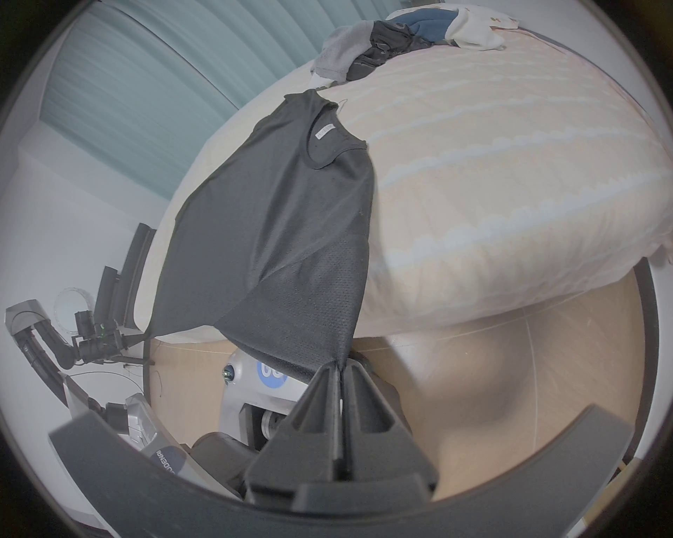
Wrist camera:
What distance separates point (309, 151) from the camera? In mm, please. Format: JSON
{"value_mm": 231}
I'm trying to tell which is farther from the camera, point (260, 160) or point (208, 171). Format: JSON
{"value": "point (208, 171)"}
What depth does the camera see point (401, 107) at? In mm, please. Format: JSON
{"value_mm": 185}
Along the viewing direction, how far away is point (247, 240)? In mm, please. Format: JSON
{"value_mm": 239}
